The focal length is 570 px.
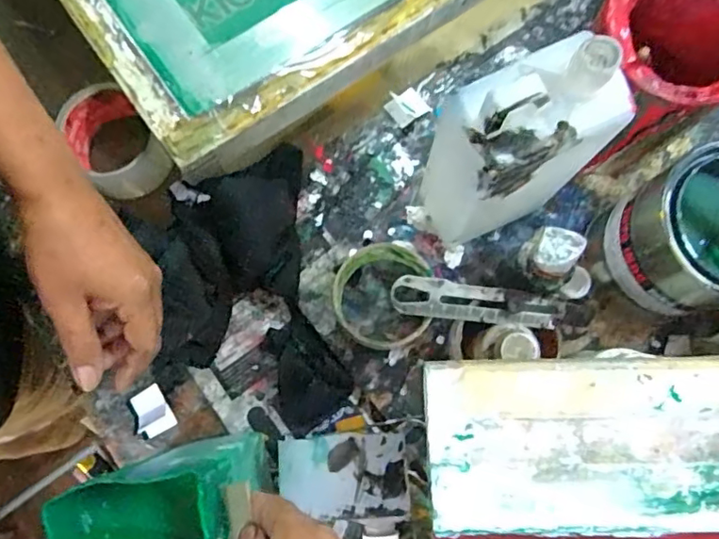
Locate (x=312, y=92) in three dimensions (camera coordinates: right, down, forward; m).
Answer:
(-0.040, -0.149, 0.482)

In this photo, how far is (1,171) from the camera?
0.358 meters

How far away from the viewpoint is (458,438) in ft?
1.062

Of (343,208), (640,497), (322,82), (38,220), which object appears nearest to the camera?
(640,497)

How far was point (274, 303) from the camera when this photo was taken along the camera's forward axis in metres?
0.512

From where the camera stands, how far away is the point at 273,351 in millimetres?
503

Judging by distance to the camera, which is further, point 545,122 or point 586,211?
point 586,211

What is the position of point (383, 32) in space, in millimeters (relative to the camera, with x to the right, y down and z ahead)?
(20, -201, 484)

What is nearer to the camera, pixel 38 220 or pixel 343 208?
pixel 38 220

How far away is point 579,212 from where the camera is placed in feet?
1.630

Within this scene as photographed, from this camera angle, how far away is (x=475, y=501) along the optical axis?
313 millimetres

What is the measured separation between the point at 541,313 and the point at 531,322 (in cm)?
1.1

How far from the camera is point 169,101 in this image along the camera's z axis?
18.23 inches

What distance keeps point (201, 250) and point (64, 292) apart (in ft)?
0.470

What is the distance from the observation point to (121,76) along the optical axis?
0.463 meters

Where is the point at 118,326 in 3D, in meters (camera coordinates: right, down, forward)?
(-0.189, 0.045, 0.445)

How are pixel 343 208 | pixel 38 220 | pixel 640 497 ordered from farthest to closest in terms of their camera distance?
pixel 343 208
pixel 38 220
pixel 640 497

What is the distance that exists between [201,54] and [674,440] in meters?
0.474

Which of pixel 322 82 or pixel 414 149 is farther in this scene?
pixel 414 149

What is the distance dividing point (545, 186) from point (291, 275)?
225 mm

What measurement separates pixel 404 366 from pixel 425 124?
0.227 m

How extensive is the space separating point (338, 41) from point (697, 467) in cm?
40.8

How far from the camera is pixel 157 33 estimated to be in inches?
20.63
